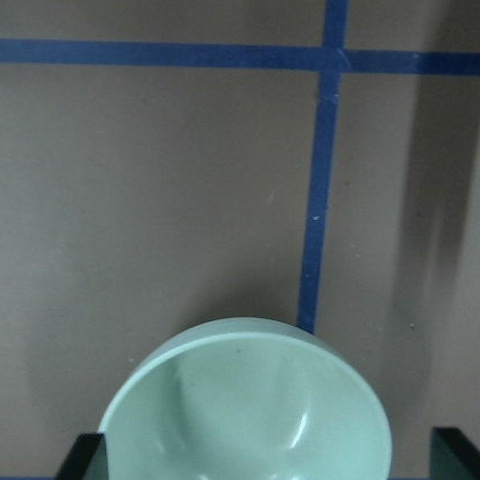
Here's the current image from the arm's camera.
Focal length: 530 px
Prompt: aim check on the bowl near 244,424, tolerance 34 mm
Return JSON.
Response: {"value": false}

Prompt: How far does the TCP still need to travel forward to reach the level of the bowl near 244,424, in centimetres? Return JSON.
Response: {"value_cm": 12.8}

